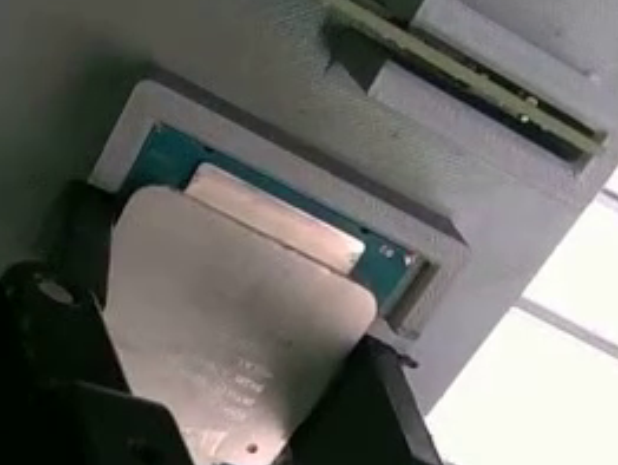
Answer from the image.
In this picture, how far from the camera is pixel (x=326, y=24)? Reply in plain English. I'd estimate 145 millimeters.
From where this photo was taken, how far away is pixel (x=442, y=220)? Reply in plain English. It's roughly 155 millimeters from the lens.
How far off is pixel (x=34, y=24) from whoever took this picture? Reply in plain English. Pixel (x=34, y=24) sits about 138 millimeters away.
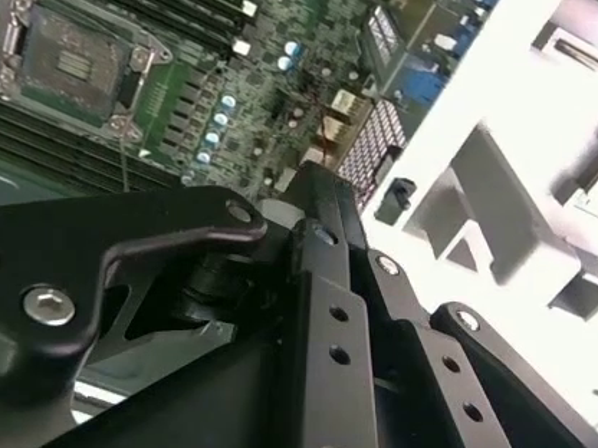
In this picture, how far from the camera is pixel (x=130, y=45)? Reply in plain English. I'd estimate 328 millimeters.
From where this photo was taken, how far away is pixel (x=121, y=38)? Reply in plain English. It's roughly 326 millimeters from the lens.
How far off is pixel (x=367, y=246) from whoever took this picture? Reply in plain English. Pixel (x=367, y=246) sits about 132 millimeters away.
